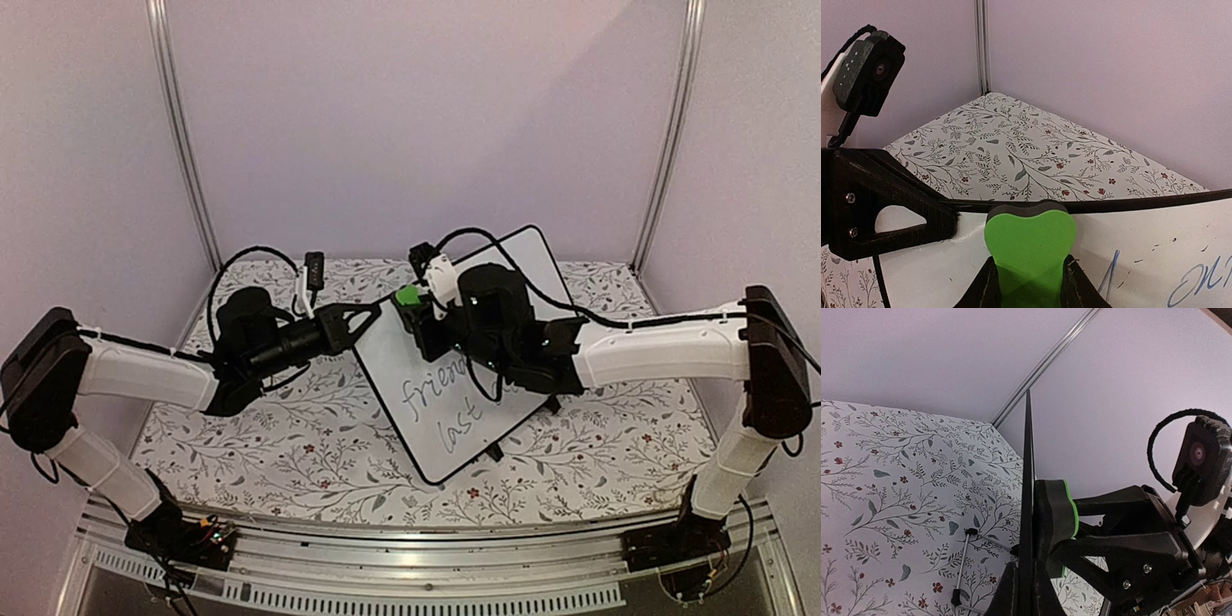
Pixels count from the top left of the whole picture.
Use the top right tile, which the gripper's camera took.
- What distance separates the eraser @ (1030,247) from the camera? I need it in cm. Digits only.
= 8.0
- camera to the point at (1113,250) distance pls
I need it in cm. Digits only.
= 10.6
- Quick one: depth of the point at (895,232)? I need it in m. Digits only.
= 0.102
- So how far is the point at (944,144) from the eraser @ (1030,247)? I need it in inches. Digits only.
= 19.2
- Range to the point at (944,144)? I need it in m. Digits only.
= 0.518
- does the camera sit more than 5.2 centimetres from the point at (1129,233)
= Yes
